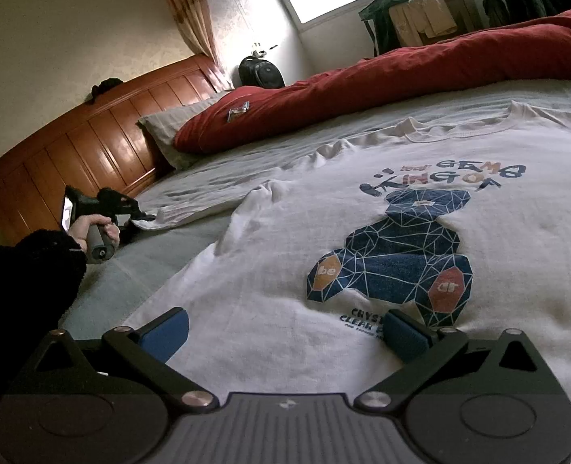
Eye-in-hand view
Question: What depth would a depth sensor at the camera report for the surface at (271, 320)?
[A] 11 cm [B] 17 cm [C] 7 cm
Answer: B

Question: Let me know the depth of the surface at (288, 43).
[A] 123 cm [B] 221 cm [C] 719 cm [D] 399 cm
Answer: B

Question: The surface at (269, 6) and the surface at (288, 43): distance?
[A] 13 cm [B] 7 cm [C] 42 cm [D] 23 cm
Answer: C

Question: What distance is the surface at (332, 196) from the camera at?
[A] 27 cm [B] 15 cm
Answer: A

